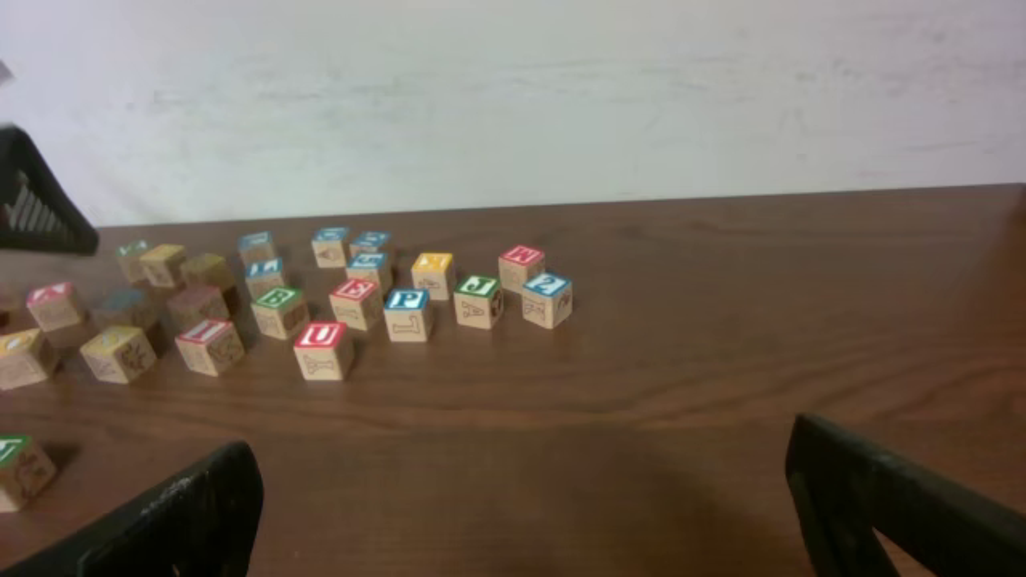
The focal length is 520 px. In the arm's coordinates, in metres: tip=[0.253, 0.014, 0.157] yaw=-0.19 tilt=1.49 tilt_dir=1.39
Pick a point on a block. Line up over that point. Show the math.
Block: pixel (323, 347)
Spot straight below the gripper: below the picture
Offset right in the picture ≈ -0.137 m
Offset up in the picture ≈ 0.225 m
Picture right, in the arm's axes = (cos(yaw), sin(yaw)) = (cos(-0.19), sin(-0.19)) = (0.982, -0.189)
Picture up, in the arm's axes = (-sin(yaw), cos(yaw)) = (0.189, 0.982)
Move = offset right * picture right + offset up * picture up = -0.137 * (0.982, -0.189) + 0.225 * (0.189, 0.982) = (-0.092, 0.247) m
Goal = tip + move = (0.253, 0.014) + (-0.092, 0.247) = (0.161, 0.261) m
Length of the move = sqrt((-0.092)^2 + 0.247^2) = 0.264 m
Already lined up (within 0.02 m)? 0.264 >= 0.02, so no
